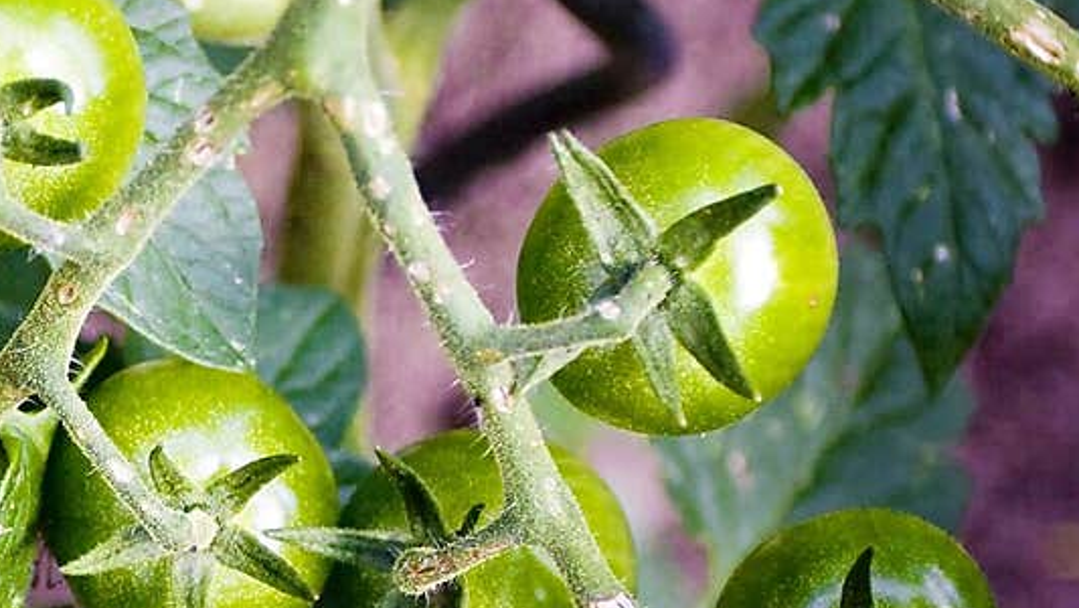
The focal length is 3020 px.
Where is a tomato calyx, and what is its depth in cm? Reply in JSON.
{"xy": [658, 272], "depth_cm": 25.8}
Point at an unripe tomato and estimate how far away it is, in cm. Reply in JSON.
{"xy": [9, 47], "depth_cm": 27.3}
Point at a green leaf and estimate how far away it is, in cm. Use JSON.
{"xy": [926, 96], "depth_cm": 37.7}
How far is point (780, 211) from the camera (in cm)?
29.2
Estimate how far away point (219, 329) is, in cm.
30.1
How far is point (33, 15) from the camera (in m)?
0.274
